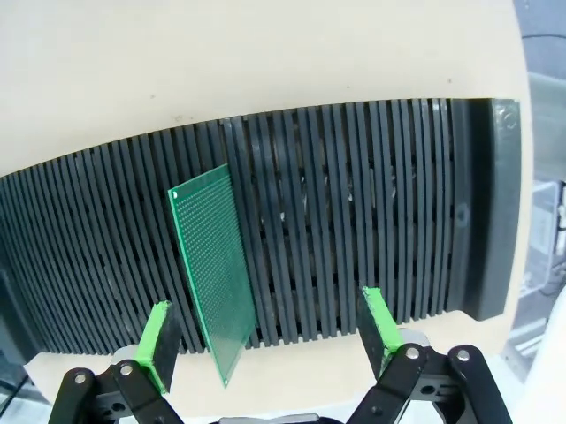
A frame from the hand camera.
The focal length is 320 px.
Range to the surface at <135, 203>?
[A] 434 mm [B] 925 mm [C] 204 mm [D] 1969 mm
C
What is the Euclidean distance between the surface at <135, 203> and the surface at <293, 382>?
[A] 131 mm [B] 216 mm [C] 357 mm [D] 590 mm
B
Need the farther of the surface at <293, 382> and the surface at <495, 18> from the camera.
[A] the surface at <293, 382> [B] the surface at <495, 18>
A
closest to cam between the surface at <481, 107> and the surface at <76, 287>?
[A] the surface at <481, 107> [B] the surface at <76, 287>
A
Does the gap between the lens and the surface at <375, 282> exceed 100 mm?
[A] Yes [B] No
A
Say how far the surface at <481, 107> is from the surface at <375, 282>.
[A] 230 mm [B] 153 mm
B
